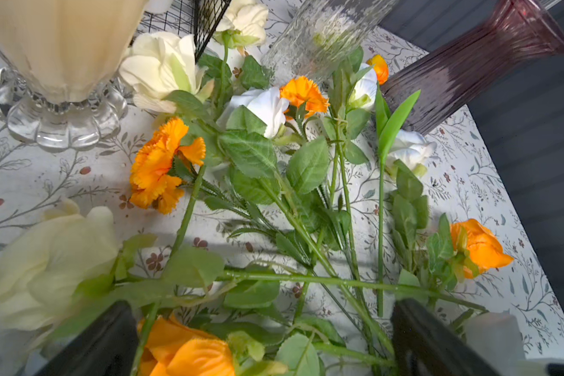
Relative to the gripper's fingertips, the orange rose located at <187, 366> is positioned 0.039 meters left, 0.078 meters down and 0.027 meters forward.
